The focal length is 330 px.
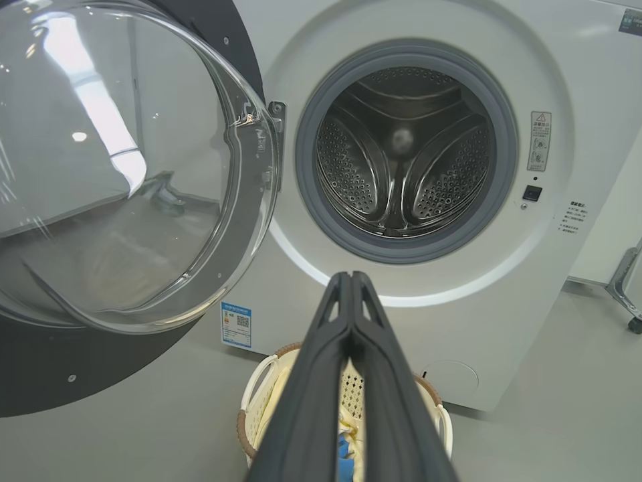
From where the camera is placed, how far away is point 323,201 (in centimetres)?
55.8

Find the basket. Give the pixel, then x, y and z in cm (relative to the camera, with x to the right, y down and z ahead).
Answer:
[254, 395], at (-10.3, 24.0, 52.6)

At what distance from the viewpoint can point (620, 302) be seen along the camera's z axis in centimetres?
104.7

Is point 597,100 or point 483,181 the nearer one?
point 597,100

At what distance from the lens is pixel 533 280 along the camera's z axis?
19.62 inches

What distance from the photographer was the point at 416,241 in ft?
1.813

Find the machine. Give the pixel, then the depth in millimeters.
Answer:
(455, 320), 566 millimeters

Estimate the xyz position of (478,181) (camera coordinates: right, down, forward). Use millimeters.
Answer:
(243, -92, 492)

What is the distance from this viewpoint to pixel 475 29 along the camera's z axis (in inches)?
15.58

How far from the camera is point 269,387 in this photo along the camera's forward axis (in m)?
0.556

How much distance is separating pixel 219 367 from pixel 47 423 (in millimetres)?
286

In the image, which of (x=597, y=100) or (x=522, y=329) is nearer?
(x=597, y=100)

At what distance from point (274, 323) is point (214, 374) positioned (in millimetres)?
167

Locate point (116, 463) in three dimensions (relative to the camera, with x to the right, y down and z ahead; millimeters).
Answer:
(-317, 346, 530)

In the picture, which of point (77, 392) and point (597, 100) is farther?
point (597, 100)

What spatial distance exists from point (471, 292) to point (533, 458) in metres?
0.363

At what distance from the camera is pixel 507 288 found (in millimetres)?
515

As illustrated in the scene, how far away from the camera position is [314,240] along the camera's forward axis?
0.591 metres

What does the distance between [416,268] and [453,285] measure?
2.69 inches
